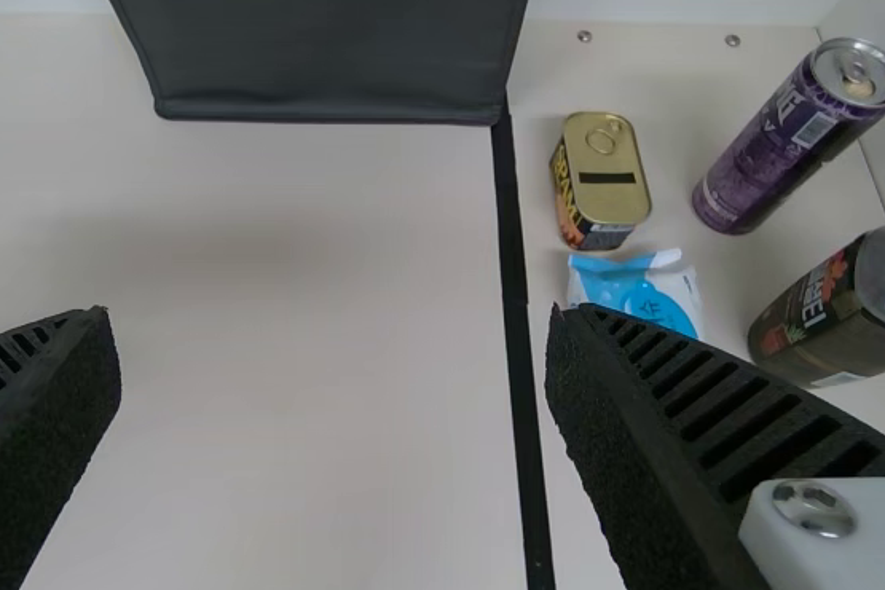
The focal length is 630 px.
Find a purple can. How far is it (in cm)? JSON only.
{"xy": [831, 99], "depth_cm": 37.1}
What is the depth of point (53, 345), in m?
0.097
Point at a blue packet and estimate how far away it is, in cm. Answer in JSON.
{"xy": [651, 287], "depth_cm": 42.1}
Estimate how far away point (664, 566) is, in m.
0.072
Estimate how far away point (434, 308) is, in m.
0.471
